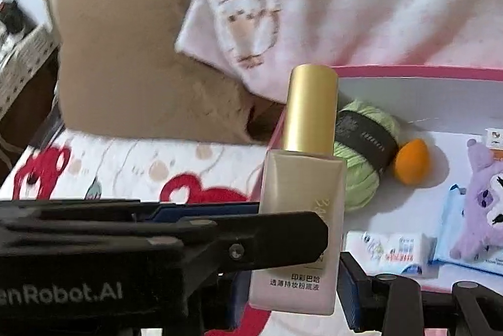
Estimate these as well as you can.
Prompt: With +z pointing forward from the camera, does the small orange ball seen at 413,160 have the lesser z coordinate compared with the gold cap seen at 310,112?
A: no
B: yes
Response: A

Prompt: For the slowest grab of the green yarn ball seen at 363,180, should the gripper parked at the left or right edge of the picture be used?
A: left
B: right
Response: A

